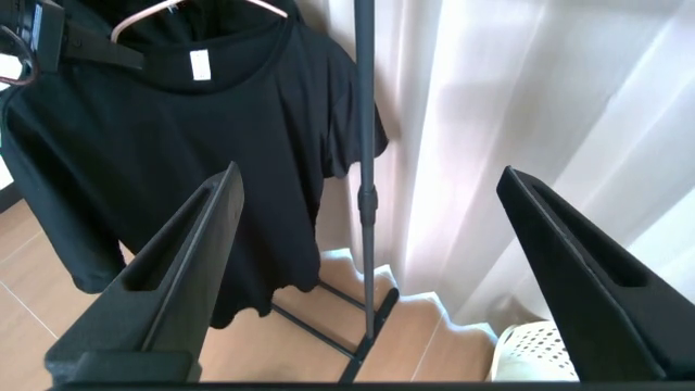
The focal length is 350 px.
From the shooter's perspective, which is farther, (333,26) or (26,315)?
(26,315)

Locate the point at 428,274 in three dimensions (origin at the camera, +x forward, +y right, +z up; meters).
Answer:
(1.115, 0.267, -0.253)

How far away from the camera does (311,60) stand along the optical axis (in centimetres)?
50.8

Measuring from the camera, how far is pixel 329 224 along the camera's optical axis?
1222mm

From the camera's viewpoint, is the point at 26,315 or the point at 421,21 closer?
the point at 421,21

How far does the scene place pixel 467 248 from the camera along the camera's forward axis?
908 mm

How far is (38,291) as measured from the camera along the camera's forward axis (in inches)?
51.87

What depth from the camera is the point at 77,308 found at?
4.175 feet

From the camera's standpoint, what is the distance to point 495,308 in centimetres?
105.6

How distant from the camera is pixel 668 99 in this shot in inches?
16.17

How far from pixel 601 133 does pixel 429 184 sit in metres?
0.328

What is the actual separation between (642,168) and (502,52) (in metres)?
0.258

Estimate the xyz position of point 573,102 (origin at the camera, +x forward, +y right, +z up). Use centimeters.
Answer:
(47.9, 31.7, 12.8)

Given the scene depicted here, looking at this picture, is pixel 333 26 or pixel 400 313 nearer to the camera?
pixel 333 26

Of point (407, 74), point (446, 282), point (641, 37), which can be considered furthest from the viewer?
point (446, 282)

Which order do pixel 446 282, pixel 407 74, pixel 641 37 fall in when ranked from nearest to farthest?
1. pixel 641 37
2. pixel 407 74
3. pixel 446 282

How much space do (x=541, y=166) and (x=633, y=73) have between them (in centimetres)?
19.6

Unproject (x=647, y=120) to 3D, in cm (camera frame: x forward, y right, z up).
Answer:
(43.8, 38.5, 9.5)

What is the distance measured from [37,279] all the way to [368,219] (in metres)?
1.480

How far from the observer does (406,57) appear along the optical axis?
23.65 inches

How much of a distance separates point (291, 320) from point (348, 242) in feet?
1.137

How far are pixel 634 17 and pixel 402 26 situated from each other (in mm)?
299

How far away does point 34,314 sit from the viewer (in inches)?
49.61
